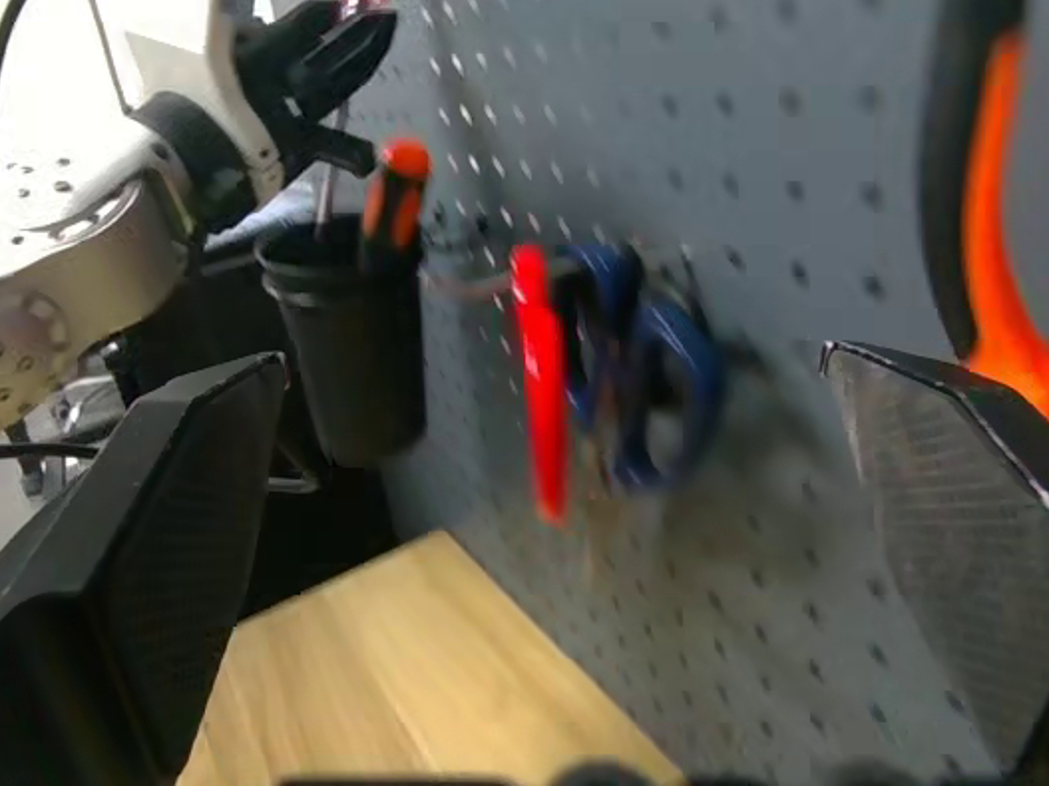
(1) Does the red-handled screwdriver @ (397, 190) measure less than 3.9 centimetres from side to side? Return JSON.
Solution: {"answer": true}
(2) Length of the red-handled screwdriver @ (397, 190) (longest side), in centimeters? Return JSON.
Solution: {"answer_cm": 6.1}
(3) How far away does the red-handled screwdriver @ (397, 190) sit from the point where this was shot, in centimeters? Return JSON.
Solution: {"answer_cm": 34.4}
